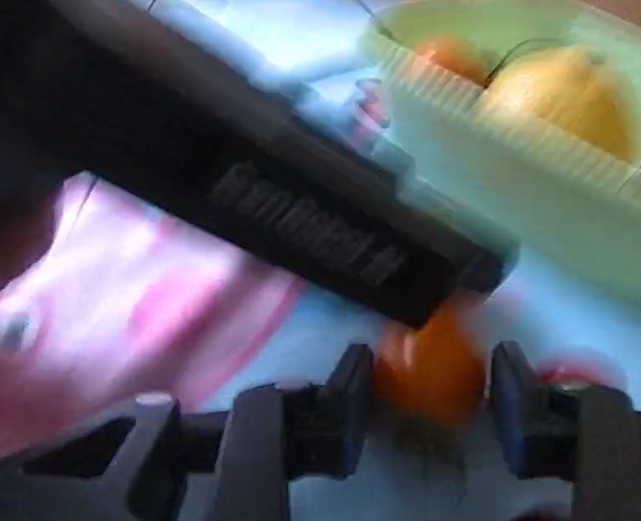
Please give distance of point <428, 339> from point <293, 56>. (Unit: millimeters) Return JSON. -> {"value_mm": 209}
What's the range from the camera to point <582, 205> in millimeters? Return JSON. -> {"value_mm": 172}
Quick one: depth of point <570, 452> in millimeters? Return JSON. -> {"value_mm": 86}
